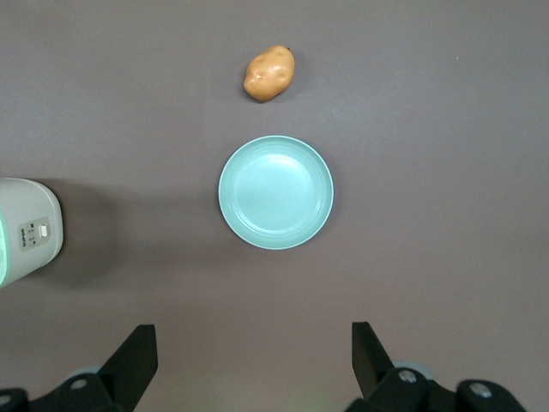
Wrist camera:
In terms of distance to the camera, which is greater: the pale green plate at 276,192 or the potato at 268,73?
The pale green plate.

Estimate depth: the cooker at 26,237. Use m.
About 0.486 metres.

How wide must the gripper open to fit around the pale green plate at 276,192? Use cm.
About 19.9 centimetres.

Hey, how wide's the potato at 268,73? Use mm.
About 92 millimetres.

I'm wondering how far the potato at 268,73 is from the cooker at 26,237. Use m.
About 0.439 metres.

